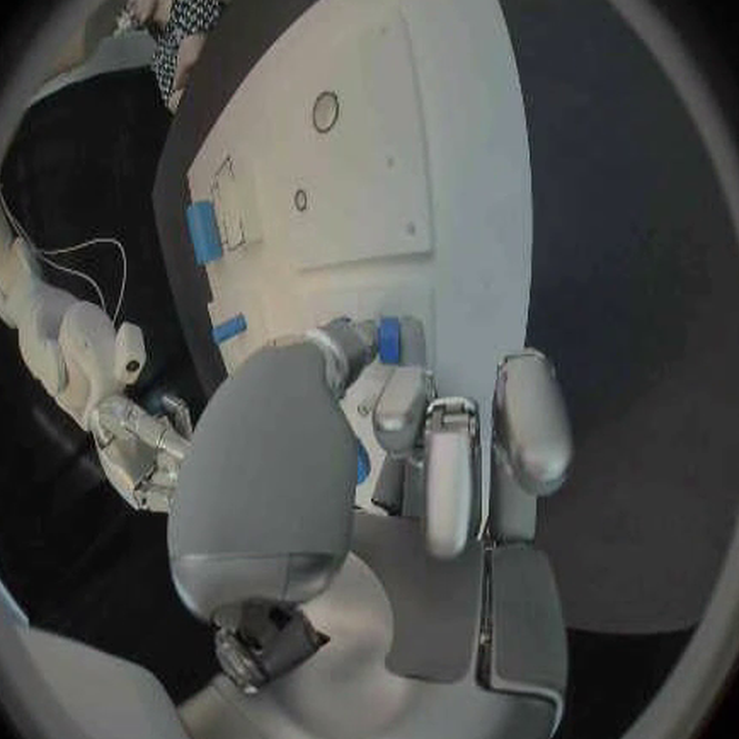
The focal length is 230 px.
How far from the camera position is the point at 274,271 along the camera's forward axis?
0.182 meters

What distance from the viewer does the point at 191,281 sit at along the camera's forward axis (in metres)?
0.324

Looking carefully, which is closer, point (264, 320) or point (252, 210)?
point (252, 210)

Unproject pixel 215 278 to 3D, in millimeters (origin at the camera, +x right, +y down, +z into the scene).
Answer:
(-201, -98, 255)

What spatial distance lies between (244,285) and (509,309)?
23.5cm

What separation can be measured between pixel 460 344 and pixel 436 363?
1.7 cm

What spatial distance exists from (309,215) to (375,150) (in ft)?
0.193

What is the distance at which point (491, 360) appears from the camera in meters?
0.119

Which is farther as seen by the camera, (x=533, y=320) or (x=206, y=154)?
(x=206, y=154)

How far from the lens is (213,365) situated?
0.369m

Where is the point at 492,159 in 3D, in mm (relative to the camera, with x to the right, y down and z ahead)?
(59, -81, 85)

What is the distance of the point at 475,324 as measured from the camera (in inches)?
4.61

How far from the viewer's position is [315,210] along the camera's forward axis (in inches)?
5.43

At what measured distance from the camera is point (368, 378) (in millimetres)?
164

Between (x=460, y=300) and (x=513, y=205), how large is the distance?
48 mm

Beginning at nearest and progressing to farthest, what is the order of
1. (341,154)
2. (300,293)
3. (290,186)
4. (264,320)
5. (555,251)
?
1. (555,251)
2. (341,154)
3. (290,186)
4. (300,293)
5. (264,320)

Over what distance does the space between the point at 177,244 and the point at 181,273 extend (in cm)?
4.7

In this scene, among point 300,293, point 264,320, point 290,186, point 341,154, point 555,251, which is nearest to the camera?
point 555,251

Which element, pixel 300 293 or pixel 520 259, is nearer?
pixel 520 259

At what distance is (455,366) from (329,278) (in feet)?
0.312

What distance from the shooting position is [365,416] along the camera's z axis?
0.593 ft

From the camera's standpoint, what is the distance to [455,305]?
0.392 ft

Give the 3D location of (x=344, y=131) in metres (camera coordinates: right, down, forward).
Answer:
(-0.013, -0.112, 0.109)
